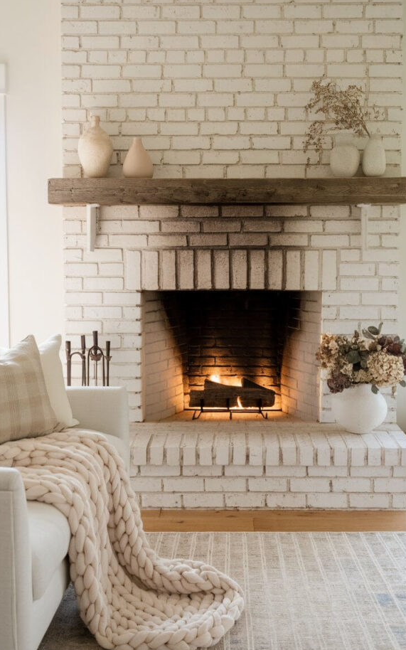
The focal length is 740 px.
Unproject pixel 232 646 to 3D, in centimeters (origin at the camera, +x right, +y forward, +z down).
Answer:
(9, 224, 98)

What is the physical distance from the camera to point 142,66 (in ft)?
12.5

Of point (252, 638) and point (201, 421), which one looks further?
point (201, 421)

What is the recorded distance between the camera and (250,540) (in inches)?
123

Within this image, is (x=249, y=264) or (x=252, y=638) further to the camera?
(x=249, y=264)

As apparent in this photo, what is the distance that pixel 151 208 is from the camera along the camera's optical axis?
12.7ft

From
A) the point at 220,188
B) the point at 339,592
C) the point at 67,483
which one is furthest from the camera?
the point at 220,188

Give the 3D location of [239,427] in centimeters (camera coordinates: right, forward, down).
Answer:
(19, 390, 54)

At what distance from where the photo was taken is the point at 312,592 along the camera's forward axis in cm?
262

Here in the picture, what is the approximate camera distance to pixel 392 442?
11.8 feet

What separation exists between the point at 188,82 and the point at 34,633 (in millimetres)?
2822

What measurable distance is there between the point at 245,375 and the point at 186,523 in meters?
1.22

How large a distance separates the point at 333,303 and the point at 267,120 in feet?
3.26

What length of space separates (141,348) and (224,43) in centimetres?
161

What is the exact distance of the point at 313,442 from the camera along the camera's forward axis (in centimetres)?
358

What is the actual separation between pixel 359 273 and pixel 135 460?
1.49 metres

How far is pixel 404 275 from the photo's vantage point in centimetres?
411

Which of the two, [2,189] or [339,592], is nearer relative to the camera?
[339,592]

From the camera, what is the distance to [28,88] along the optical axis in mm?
4068

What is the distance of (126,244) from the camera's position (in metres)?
3.88

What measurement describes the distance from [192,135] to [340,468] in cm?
182

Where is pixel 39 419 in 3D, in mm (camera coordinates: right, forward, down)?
(-563, 2551, 324)

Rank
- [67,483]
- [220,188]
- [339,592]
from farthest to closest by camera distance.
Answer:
[220,188]
[339,592]
[67,483]
